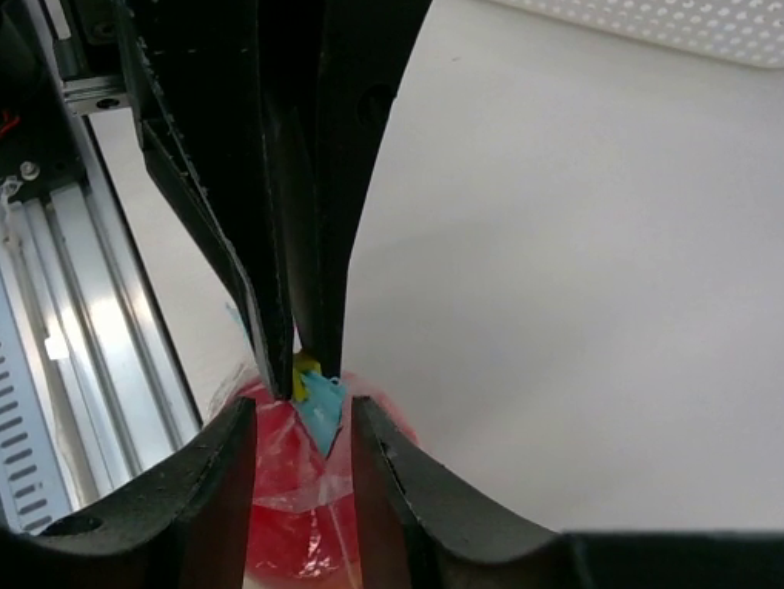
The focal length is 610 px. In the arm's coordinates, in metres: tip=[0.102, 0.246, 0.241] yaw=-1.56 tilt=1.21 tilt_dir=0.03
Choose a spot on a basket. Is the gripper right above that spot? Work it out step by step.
Basket: at (737, 5)
Spot straight below the gripper: (303, 414)
Offset right in the picture ≈ 0.269 m
Offset up in the picture ≈ 0.292 m
Picture right, in the arm's axes = (cos(yaw), sin(yaw)) = (cos(-1.56), sin(-1.56)) = (0.011, -1.000)
Picture up, in the arm's axes = (-sin(yaw), cos(yaw)) = (1.000, 0.011)
Move = offset right · picture right + offset up · picture up = 0.269 · (0.011, -1.000) + 0.292 · (1.000, 0.011) = (0.295, -0.266) m
Target = tip + move = (0.102, 0.246) + (0.295, -0.266) = (0.397, -0.020) m
Distance to move = √(0.295² + (-0.266)²) = 0.397 m
Lined up (within 0.02 m)? 0.397 ≥ 0.02, so no
